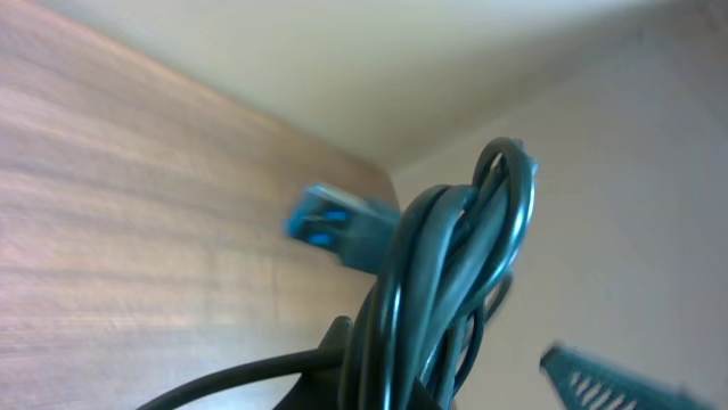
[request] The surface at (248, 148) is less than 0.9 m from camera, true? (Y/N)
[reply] Y.
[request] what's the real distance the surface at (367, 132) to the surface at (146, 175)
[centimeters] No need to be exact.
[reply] 50 cm.
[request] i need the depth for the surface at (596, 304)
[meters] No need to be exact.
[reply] 0.71 m.
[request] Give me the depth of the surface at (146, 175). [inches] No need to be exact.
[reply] 18 in.
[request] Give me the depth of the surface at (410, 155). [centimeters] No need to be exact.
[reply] 99 cm.
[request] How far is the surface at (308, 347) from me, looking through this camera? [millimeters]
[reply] 551 mm.
